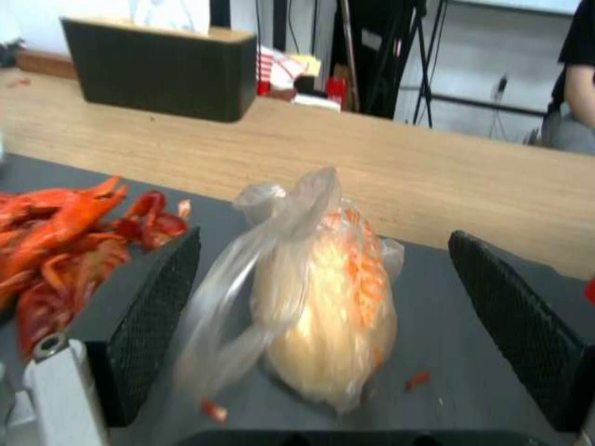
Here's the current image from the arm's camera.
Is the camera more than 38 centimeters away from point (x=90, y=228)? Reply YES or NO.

NO

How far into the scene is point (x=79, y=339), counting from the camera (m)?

It's about 0.069 meters away.

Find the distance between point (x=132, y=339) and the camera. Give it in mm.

Around 76 millimeters.

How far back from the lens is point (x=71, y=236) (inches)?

It's 6.8 inches away.

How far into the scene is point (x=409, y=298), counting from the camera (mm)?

The camera is 205 millimeters from point (x=409, y=298).

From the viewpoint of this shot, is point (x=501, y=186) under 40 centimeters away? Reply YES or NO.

YES

